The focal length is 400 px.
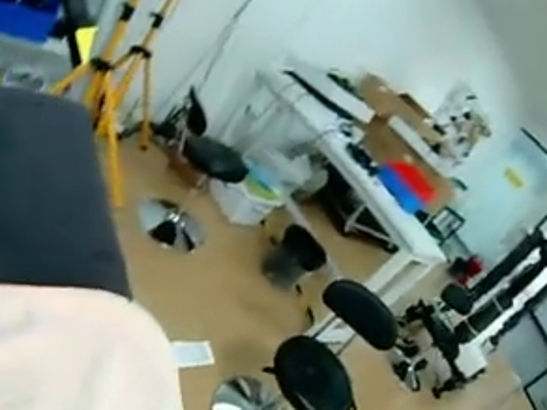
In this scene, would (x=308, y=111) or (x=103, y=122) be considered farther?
(x=308, y=111)

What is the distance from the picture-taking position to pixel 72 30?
293mm

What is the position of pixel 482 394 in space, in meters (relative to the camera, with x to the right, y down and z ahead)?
(1.799, 1.397, 2.652)

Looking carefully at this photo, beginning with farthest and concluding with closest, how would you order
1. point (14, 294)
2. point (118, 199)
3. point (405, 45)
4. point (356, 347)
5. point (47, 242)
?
point (405, 45) > point (356, 347) > point (118, 199) > point (47, 242) > point (14, 294)

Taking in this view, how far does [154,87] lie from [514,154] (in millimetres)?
4238

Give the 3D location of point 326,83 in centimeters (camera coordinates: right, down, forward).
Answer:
(30.3, -66.3, 206.7)

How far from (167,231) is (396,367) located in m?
1.523

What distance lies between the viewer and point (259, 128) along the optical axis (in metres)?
2.661

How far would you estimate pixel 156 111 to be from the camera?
2.372 m

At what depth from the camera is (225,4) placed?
2.111 m

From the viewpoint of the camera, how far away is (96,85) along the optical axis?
1.593 m

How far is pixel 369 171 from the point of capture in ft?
6.156

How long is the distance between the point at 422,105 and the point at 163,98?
223.9 cm

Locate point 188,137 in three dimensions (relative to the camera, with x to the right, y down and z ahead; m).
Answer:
(-0.337, -0.282, 1.582)

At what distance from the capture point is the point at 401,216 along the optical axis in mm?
1706

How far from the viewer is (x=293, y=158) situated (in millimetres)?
2859

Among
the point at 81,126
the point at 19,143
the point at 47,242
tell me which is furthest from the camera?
the point at 81,126

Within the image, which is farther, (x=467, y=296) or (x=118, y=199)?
(x=467, y=296)

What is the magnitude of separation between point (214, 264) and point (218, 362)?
20.97 inches

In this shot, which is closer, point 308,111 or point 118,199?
point 118,199

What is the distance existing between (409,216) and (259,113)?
1.281 metres

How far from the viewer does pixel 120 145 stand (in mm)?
2160

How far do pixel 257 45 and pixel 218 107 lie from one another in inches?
19.38
